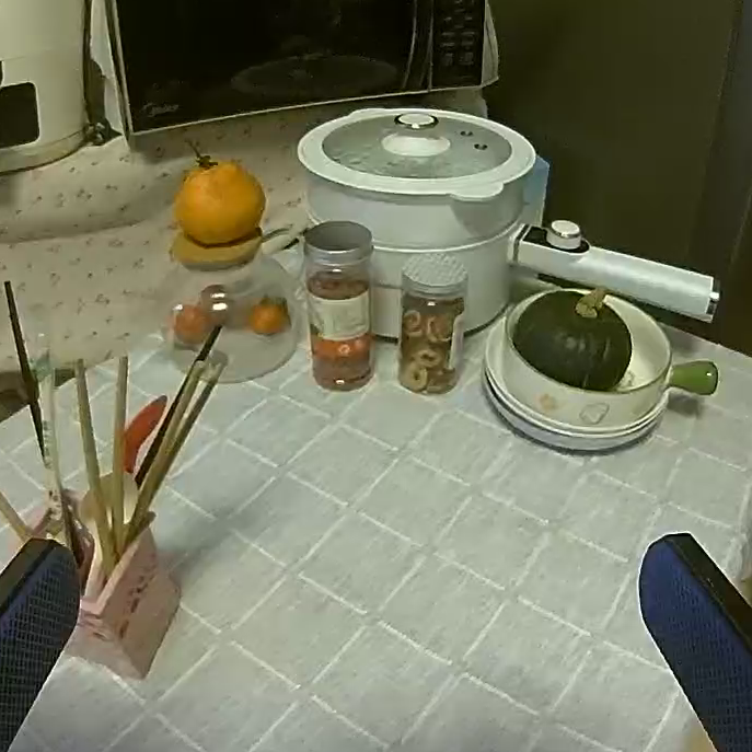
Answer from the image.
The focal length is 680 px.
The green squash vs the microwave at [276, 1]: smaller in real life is the green squash.
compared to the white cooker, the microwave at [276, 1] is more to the left in this shot.
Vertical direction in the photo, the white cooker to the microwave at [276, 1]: up.
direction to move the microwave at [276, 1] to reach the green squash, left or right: right
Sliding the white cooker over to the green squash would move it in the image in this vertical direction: down.
